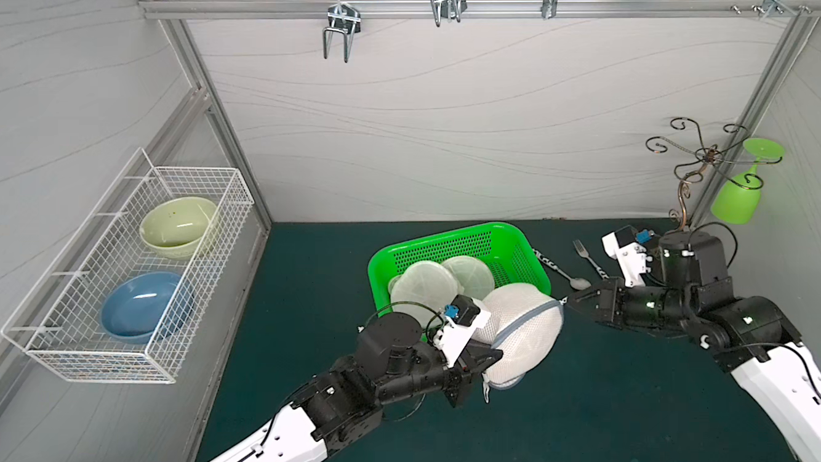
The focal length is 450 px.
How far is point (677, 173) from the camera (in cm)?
86.4
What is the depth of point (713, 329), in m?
0.492
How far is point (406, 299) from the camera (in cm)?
103.5
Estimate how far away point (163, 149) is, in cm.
80.5
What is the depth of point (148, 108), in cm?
81.6
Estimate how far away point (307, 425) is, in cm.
49.4
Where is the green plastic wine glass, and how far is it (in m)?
(738, 200), 0.972 m
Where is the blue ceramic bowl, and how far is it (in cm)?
(131, 310), 65.8 cm
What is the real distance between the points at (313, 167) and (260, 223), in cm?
24.1
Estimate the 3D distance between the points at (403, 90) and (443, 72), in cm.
9.5
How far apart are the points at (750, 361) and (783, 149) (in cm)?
65.2
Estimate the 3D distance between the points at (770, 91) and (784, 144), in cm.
12.3
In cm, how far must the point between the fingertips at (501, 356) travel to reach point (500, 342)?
3.0
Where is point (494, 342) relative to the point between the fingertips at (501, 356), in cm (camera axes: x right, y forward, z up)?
-1.2, -1.5, 2.5
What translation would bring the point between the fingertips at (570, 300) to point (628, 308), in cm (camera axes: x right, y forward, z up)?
5.6, -9.6, -0.3
